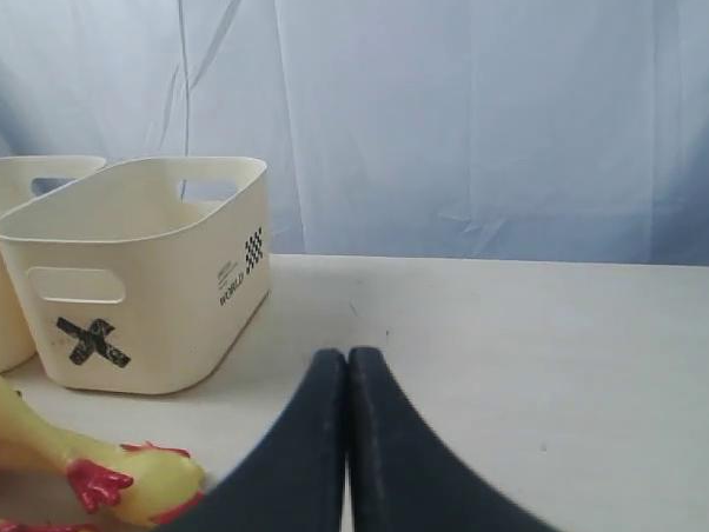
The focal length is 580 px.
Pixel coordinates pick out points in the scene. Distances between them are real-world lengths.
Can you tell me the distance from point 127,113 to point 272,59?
247 millimetres

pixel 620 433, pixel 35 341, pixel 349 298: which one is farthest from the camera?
pixel 349 298

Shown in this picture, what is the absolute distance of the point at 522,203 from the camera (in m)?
0.765

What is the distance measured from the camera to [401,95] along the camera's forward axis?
29.05 inches

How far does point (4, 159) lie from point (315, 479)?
74.0 centimetres

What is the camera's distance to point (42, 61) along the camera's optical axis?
0.842 meters

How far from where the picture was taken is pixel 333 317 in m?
0.575

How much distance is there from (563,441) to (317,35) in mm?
557

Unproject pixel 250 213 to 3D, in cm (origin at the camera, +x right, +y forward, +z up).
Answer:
(-9.8, 54.4, 4.9)

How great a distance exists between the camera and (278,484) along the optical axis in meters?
0.072

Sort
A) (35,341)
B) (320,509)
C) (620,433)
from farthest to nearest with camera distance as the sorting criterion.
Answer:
(35,341) → (620,433) → (320,509)

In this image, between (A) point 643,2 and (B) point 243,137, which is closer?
(A) point 643,2

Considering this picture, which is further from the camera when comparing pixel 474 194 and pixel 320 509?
pixel 474 194

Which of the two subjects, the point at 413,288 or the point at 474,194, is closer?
the point at 413,288

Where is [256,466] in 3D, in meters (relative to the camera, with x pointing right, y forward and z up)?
(-0.013, 0.076, -0.026)

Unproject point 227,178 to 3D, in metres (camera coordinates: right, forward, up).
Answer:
(-0.139, 0.631, 0.096)

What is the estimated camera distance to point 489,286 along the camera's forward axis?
0.615 metres

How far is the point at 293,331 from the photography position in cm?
55.6

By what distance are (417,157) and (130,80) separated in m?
0.424

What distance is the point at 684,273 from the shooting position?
0.617m

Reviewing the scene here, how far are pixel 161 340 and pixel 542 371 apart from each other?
301mm

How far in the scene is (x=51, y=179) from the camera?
2.317 feet

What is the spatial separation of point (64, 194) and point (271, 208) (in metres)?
0.342
